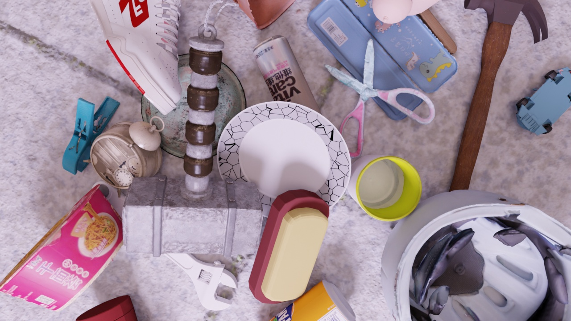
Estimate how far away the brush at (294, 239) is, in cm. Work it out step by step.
Opposite edges: (307, 190), (269, 303)
Actual size across the view: about 16.6 cm
Apparent size = sqrt((307 - 269)^2 + (303 - 190)^2) = 119 px
Focal length: about 410 px
Distance = focal length * actual size / apparent size = 410 * 16.6 / 119 = 57.2 cm
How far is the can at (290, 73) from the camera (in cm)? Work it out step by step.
Opposite edges: (281, 35), (317, 112)
Actual size across the view: about 12.0 cm
Apparent size = sqrt((317 - 281)^2 + (112 - 35)^2) = 85 px
Distance = focal length * actual size / apparent size = 410 * 12.0 / 85 = 57.9 cm
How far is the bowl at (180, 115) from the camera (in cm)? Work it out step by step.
Opposite edges: (231, 69), (161, 148)
Actual size across the view: about 15.3 cm
Apparent size = sqrt((231 - 161)^2 + (148 - 69)^2) = 106 px
Distance = focal length * actual size / apparent size = 410 * 15.3 / 106 = 59.2 cm
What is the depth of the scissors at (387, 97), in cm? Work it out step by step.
Opposite edges: (325, 65), (434, 117)
Actual size across the view: about 17.1 cm
Apparent size = sqrt((434 - 325)^2 + (117 - 65)^2) = 121 px
Distance = focal length * actual size / apparent size = 410 * 17.1 / 121 = 57.9 cm
